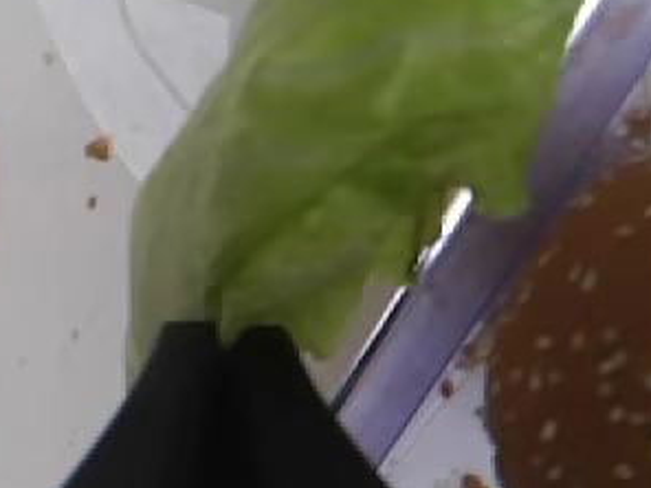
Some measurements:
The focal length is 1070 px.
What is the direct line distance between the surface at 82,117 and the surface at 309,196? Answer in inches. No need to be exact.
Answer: Approximately 5 in.
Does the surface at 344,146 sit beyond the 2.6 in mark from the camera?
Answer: Yes
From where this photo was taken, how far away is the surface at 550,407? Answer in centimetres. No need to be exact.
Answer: 18 cm, roughly.
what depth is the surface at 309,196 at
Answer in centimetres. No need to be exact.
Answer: About 11 cm.
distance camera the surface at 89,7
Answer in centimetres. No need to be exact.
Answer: I'd estimate 21 cm.
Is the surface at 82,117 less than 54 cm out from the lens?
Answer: Yes
